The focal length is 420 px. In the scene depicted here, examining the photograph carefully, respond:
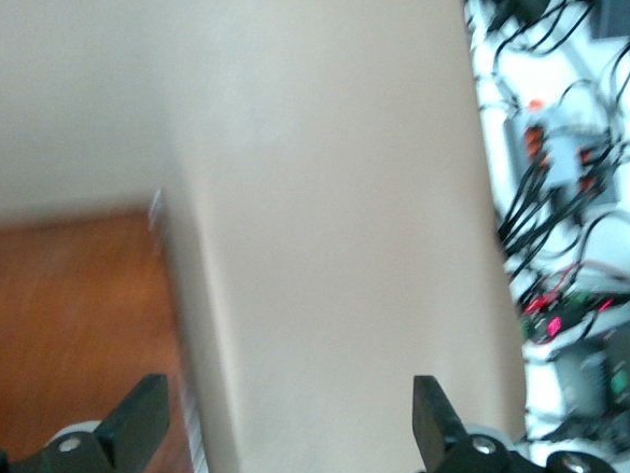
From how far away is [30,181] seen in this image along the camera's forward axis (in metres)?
0.41

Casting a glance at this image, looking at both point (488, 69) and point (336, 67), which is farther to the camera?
point (488, 69)

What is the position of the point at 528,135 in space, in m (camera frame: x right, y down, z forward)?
(0.256, -0.121, 0.497)

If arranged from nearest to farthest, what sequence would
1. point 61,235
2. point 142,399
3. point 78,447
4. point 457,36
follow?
point 78,447 → point 142,399 → point 61,235 → point 457,36

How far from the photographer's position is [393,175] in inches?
19.20

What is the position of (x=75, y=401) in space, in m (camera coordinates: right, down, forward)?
(-0.129, 0.089, 0.223)

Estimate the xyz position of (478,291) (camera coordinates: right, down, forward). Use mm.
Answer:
(196, 66, 498)

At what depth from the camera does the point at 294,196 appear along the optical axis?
18.29 inches

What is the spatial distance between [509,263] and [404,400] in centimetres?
20.9

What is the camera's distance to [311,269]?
18.20 inches

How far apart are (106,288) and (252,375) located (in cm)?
24.9

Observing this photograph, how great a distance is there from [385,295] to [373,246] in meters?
0.06

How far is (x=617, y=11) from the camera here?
539 mm

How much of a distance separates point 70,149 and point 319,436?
400 mm

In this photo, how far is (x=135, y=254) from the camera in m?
0.23

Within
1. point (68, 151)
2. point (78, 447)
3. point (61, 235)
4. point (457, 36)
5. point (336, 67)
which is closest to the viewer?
point (78, 447)

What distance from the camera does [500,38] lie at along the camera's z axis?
0.53 m

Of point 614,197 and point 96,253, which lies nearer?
point 96,253

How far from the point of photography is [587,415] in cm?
48.6

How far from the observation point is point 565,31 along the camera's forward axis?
54.9cm

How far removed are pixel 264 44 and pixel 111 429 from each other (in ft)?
1.46

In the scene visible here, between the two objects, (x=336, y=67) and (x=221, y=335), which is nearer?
(x=221, y=335)

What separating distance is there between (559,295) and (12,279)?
55.4cm
